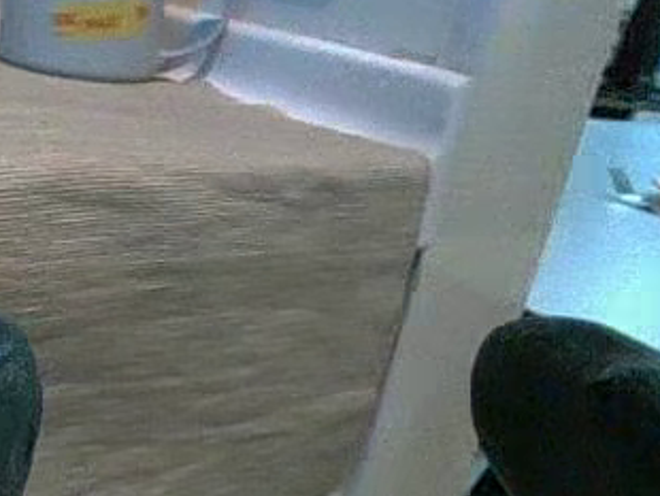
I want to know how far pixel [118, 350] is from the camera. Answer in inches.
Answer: 10.5
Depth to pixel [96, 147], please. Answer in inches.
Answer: 10.2
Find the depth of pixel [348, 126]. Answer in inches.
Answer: 15.2
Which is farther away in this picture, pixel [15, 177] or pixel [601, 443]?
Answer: pixel [15, 177]
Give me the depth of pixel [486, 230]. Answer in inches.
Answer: 16.2
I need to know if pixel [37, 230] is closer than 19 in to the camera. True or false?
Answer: True.
